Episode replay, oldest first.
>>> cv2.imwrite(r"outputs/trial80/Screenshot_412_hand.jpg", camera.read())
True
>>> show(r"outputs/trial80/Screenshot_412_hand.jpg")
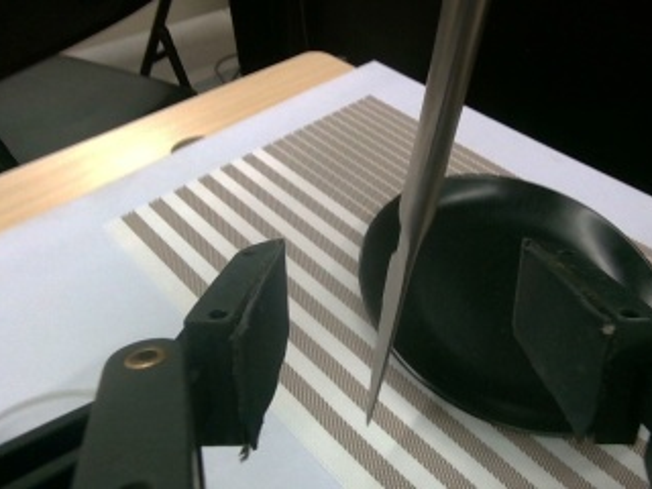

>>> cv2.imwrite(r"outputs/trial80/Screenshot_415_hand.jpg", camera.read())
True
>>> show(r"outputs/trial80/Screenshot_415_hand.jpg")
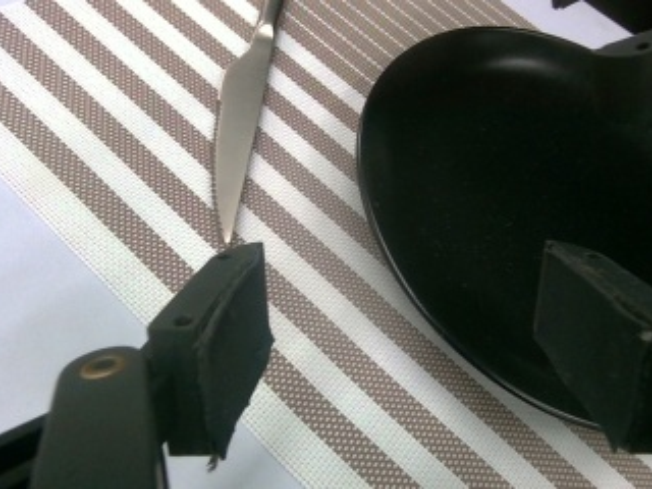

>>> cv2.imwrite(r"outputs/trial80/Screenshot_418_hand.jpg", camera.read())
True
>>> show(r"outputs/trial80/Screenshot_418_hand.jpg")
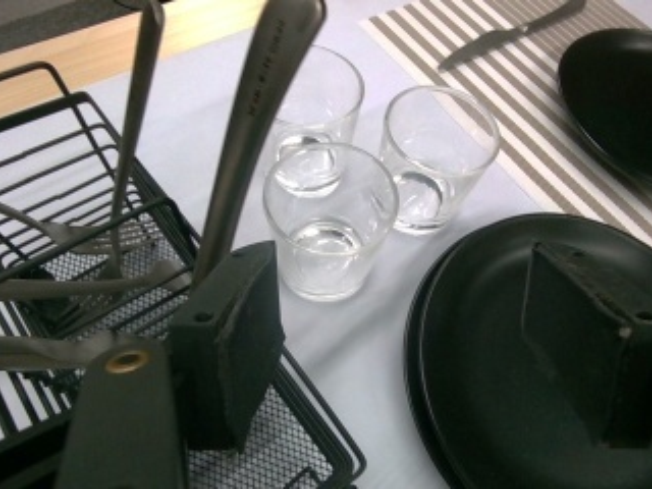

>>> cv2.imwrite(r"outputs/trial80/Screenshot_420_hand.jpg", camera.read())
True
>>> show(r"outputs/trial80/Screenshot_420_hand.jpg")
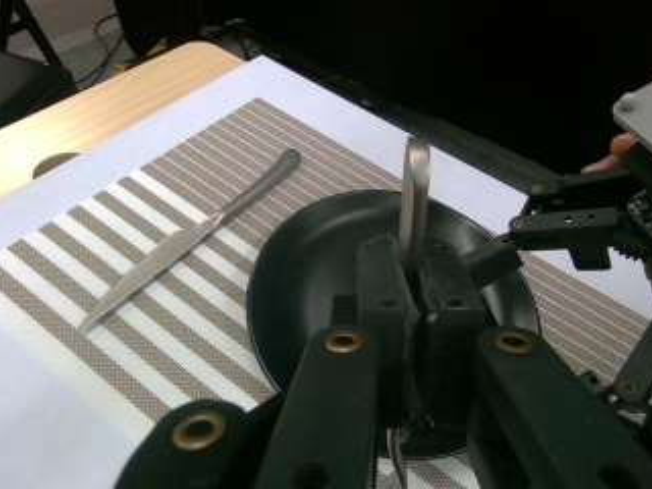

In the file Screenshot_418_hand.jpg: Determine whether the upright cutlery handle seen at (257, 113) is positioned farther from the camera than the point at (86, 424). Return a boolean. True
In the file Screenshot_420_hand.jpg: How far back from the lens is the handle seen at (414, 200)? 9.0 cm
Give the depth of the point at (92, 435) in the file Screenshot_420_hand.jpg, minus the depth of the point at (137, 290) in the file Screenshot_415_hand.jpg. 9.9 cm
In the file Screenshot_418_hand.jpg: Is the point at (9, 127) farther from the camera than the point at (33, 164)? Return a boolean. False
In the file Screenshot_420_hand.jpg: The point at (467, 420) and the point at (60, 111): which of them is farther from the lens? The point at (60, 111)
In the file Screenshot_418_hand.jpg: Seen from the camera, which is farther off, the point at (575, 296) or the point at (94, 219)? The point at (94, 219)
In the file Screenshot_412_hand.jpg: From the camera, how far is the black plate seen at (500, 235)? 33.7 cm
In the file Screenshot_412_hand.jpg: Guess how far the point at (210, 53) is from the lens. 180.9 cm
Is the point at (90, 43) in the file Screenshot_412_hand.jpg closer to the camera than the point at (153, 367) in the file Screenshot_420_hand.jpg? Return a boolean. False
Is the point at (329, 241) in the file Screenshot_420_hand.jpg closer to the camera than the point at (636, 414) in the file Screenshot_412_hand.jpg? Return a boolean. False
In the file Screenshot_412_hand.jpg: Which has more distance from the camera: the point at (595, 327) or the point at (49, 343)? The point at (49, 343)
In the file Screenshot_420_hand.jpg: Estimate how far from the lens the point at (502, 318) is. 32.4 cm
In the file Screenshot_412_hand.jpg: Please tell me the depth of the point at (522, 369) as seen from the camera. 26.4 cm
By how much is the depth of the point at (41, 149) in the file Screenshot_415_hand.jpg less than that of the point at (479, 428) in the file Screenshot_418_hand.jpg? 5.9 cm
